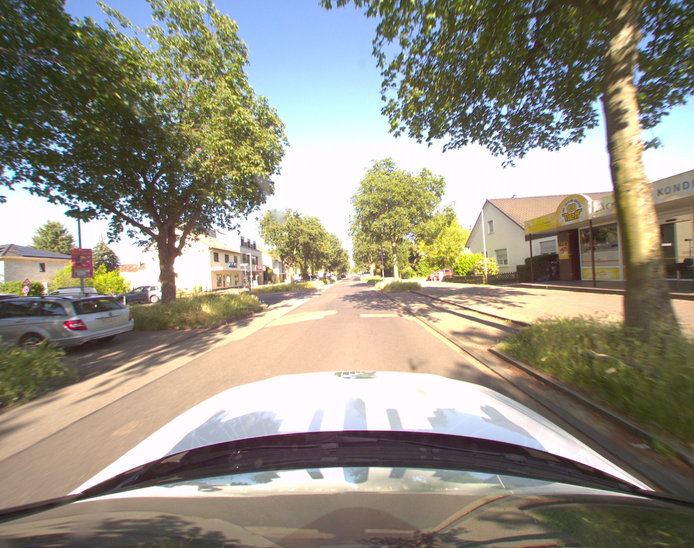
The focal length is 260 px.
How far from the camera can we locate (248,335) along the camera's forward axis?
7.34 m

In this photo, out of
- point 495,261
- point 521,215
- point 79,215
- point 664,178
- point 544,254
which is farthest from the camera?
point 495,261

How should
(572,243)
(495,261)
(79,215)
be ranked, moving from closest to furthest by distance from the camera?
(79,215) → (572,243) → (495,261)

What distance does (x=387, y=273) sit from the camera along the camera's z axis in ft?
262

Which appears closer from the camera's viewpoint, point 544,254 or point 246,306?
point 246,306

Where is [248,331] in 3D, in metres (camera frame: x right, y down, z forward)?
(-3.19, 1.79, 8.02)

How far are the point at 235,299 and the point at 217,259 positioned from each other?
103 ft

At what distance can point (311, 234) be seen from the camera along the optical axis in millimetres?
33935

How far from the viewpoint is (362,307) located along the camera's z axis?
38.6 feet

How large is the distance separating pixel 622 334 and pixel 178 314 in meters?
11.4

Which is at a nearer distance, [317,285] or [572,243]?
[572,243]

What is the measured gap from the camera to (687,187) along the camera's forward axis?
7180mm

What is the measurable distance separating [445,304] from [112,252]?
280 ft

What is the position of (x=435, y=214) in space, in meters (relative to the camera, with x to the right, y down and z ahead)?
(6.73, -4.58, 20.98)

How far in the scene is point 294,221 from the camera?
31.9 m

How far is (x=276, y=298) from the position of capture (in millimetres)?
20425

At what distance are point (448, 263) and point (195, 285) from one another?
36609 millimetres

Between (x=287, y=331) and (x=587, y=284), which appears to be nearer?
(x=287, y=331)

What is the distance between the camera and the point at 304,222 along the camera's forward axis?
39786 mm

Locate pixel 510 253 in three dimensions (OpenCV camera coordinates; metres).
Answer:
(12.16, -1.42, 19.92)

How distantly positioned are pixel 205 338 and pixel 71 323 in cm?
284

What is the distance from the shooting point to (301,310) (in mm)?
11801

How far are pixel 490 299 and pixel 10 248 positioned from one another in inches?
2149
